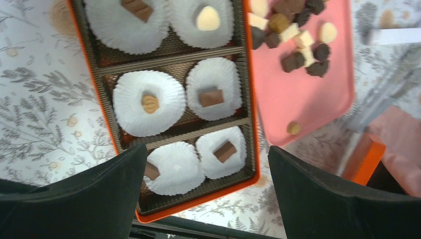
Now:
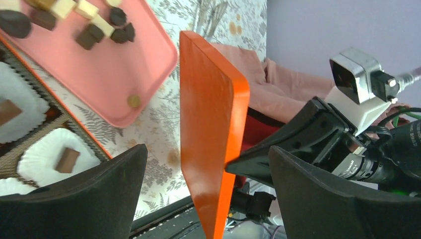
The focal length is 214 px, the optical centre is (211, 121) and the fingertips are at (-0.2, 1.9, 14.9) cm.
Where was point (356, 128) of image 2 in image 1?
out of view
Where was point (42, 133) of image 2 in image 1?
[228, 125]
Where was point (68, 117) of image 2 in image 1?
[249, 121]
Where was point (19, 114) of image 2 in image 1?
[220, 103]
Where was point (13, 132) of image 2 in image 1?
[209, 114]
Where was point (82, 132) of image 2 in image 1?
[251, 137]
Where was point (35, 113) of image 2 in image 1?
[227, 106]
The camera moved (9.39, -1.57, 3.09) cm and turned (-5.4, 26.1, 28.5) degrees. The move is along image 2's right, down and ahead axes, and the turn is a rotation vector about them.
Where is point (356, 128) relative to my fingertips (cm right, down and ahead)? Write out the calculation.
Same point in image 1: out of view, so can't triangulate
Depth by eye ≈ 20.4 cm
Right of the camera ≈ 14.0 cm
Down from the camera ≈ 0.6 cm
Offset = (right, down, depth) − fingertips = (14.0, 0.6, 20.4) − (-0.2, 1.9, 14.9) = (14.2, -1.3, 5.5) cm
If I closed now, would that point be between the fingertips? no
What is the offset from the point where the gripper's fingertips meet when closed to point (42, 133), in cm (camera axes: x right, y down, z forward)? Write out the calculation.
Same point in image 1: (228, 125)
Lens distortion: small
With the camera's turn undone = (228, 125) rotated by (5.4, -26.1, -28.5) degrees = (125, 121)
Disparity in x = 125 − 42 = 83 px
Pixels from centre = 125 − 211 = -86 px
Depth = (focal length × move right − pixels from centre × move ahead) ÷ disparity = (214 × 9.39 − (-86) × 3.09) ÷ 83 = (2009.46 − (-265.74)) ÷ 83 = 2275.2 ÷ 83 = 27.4 cm
Right of the camera ≈ -21.9 cm
Down from the camera ≈ 1.5 cm
Offset = (right, down, depth) − fingertips = (-21.9, 1.5, 27.4) − (-0.2, 1.9, 14.9) = (-21.7, -0.4, 12.5) cm
If I closed now, would that point be between the fingertips? no
